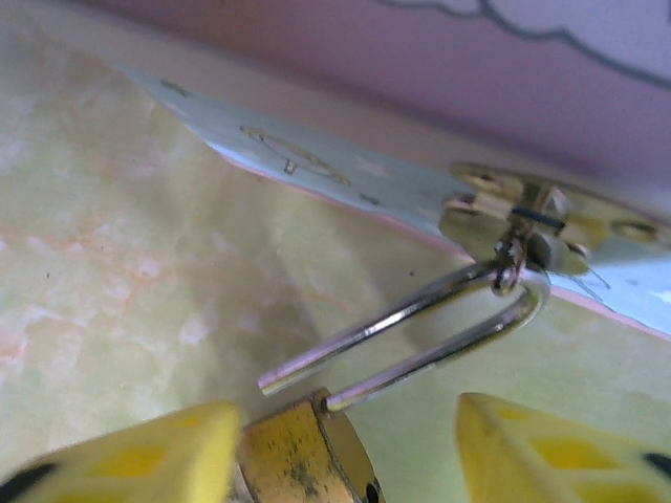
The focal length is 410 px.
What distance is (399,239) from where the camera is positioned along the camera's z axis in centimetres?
10.9

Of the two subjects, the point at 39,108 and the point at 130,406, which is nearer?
the point at 130,406

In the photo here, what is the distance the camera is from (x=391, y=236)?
0.109 metres

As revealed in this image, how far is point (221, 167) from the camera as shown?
12.1 centimetres

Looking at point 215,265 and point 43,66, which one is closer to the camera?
point 215,265

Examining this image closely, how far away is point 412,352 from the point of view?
104 mm

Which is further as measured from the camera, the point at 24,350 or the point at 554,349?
the point at 24,350

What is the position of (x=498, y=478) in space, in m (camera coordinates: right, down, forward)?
(0.025, 0.035, 0.063)

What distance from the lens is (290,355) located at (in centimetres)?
11.0

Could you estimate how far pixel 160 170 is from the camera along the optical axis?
125 mm

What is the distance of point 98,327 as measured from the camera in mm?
121

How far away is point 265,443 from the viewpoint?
8.8 centimetres

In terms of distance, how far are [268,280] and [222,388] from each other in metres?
0.032

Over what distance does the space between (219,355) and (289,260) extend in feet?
0.108

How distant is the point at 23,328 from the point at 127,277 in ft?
0.127

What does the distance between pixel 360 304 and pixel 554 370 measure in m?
0.050

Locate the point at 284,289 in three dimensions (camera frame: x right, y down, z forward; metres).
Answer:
(-0.015, 0.010, 0.113)
